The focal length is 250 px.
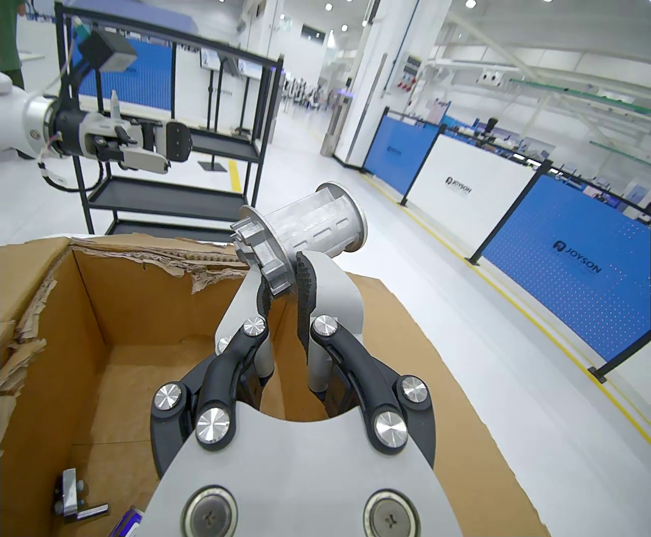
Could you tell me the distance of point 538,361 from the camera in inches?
62.63

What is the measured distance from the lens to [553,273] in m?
2.005

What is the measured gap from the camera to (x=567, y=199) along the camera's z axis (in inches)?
75.44

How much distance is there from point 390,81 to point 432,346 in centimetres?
467.3

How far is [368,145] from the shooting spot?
433.1 centimetres

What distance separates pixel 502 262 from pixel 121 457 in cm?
307.7

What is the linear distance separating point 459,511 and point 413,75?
4.924 meters

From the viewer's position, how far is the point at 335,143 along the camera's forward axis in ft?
14.953

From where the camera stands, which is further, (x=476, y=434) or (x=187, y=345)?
(x=187, y=345)

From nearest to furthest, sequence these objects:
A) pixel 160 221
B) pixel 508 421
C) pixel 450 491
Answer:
1. pixel 450 491
2. pixel 508 421
3. pixel 160 221

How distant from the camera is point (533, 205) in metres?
2.163

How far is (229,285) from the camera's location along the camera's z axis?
0.269 m

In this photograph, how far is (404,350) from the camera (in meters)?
0.231

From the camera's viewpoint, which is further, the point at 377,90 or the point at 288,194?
the point at 377,90

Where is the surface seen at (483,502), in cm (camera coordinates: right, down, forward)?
(11.5, 15.2, 14.7)

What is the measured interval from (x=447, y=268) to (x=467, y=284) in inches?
8.89

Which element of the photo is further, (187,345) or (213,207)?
(213,207)

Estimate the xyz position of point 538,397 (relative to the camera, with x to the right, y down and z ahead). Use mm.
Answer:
(1366, 761, 1345)

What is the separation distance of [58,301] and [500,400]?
5.830 ft

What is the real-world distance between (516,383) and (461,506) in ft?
5.849

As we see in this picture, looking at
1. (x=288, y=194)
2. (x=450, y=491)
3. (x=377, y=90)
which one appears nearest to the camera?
(x=450, y=491)

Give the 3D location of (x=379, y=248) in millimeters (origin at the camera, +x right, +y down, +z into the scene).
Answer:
(631, -171, 2265)

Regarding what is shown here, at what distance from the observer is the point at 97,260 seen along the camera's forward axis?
0.227m
